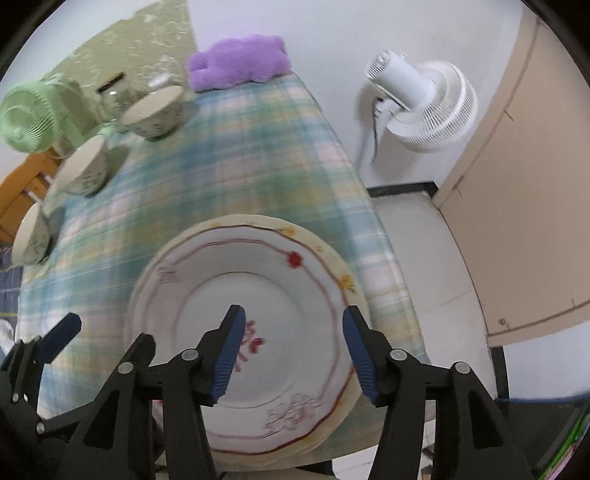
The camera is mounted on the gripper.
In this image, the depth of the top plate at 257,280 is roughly 18.9cm.
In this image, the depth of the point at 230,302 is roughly 18.4cm.
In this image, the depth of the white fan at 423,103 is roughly 39.0cm.
